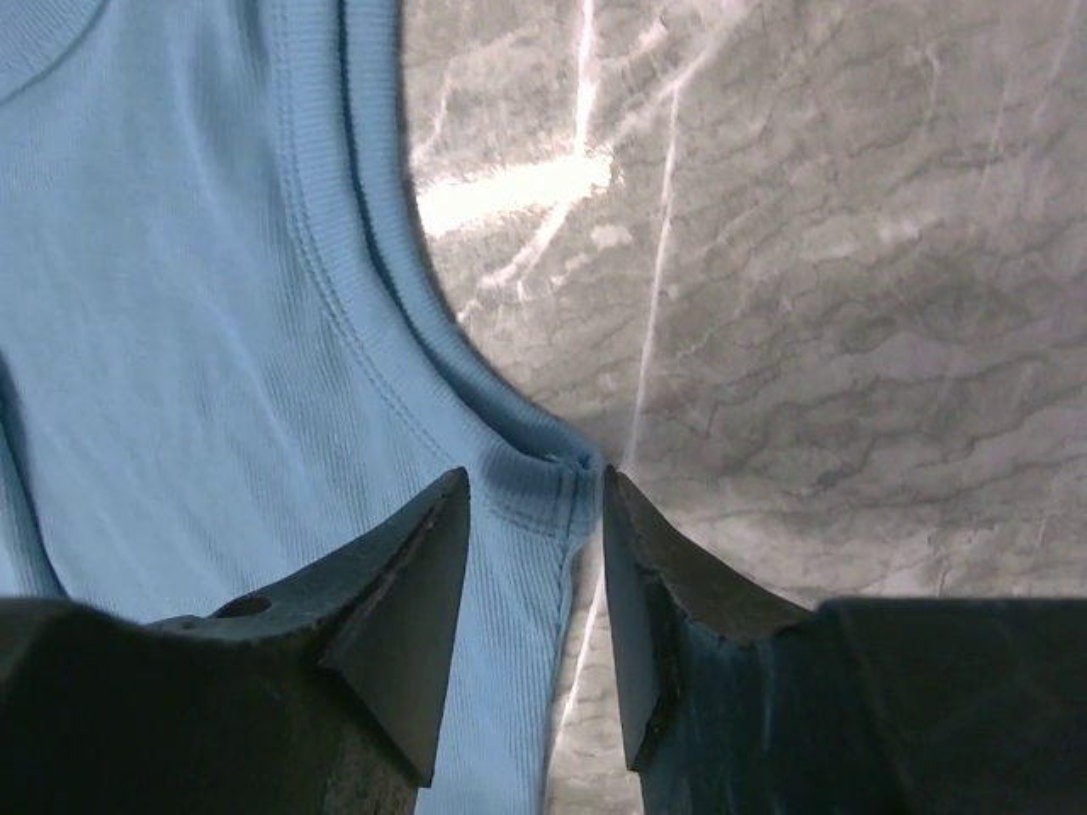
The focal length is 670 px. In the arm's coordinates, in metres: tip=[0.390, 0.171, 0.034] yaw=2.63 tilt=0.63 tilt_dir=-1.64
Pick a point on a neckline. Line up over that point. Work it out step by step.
Neckline: at (39, 29)
Where the gripper would land: (556, 459)
Error right in the image: about -0.141 m
Error up in the image: about 0.103 m
Image right, in the arm's axes = (cos(yaw), sin(yaw)) = (cos(2.63), sin(2.63)) = (-0.872, 0.490)
Image up, in the arm's axes = (-sin(yaw), cos(yaw)) = (-0.490, -0.872)
Move = error right * image right + error up * image up = -0.141 * (-0.872, 0.490) + 0.103 * (-0.490, -0.872) = (0.072, -0.159) m
Target = tip + move = (0.390, 0.171) + (0.072, -0.159) = (0.462, 0.012) m
Length of the move = sqrt(0.072^2 + (-0.159)^2) = 0.175 m
Already lined up (within 0.02 m)? 0.175 >= 0.02, so no
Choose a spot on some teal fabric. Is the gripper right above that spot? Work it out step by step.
Teal fabric: at (240, 374)
Where the gripper would land: (556, 459)
Error right in the image: about -0.096 m
Error up in the image: about 0.013 m
Image right, in the arm's axes = (cos(yaw), sin(yaw)) = (cos(2.63), sin(2.63)) = (-0.872, 0.490)
Image up, in the arm's axes = (-sin(yaw), cos(yaw)) = (-0.490, -0.872)
Move = error right * image right + error up * image up = -0.096 * (-0.872, 0.490) + 0.013 * (-0.490, -0.872) = (0.077, -0.058) m
Target = tip + move = (0.390, 0.171) + (0.077, -0.058) = (0.467, 0.113) m
Length of the move = sqrt(0.077^2 + (-0.058)^2) = 0.096 m
Lined up (within 0.02 m)? 0.096 >= 0.02, so no
